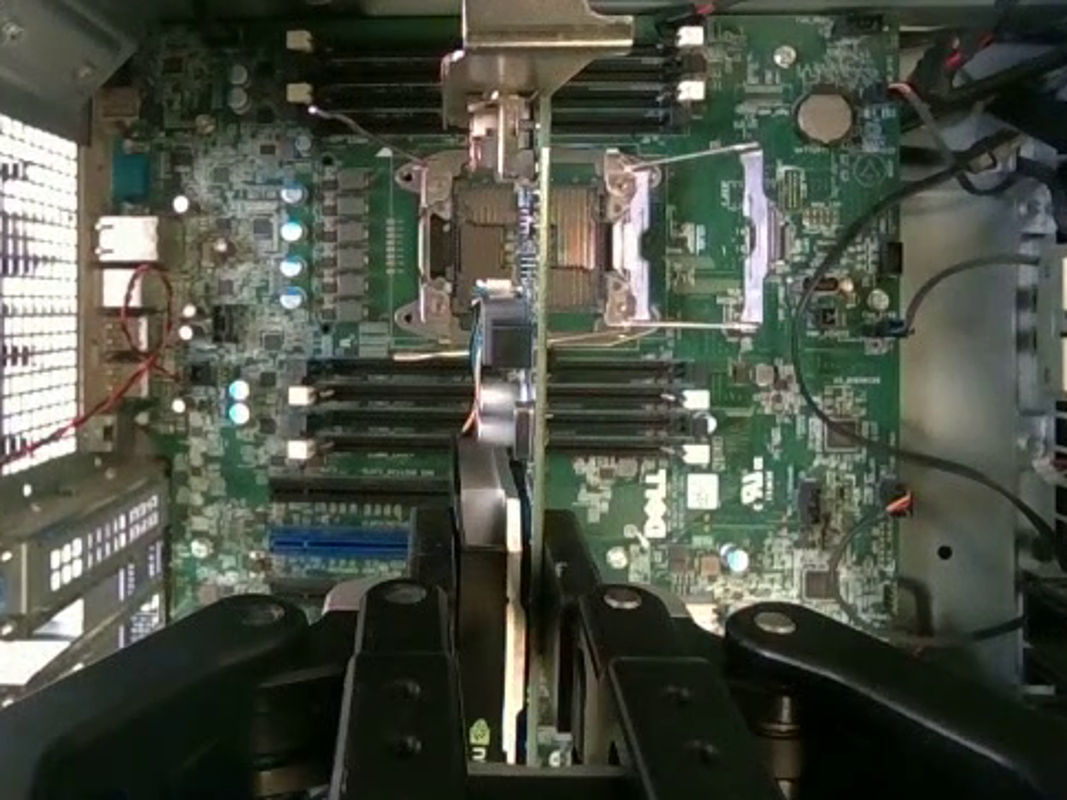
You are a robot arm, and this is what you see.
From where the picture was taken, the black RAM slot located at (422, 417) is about 337 mm away.
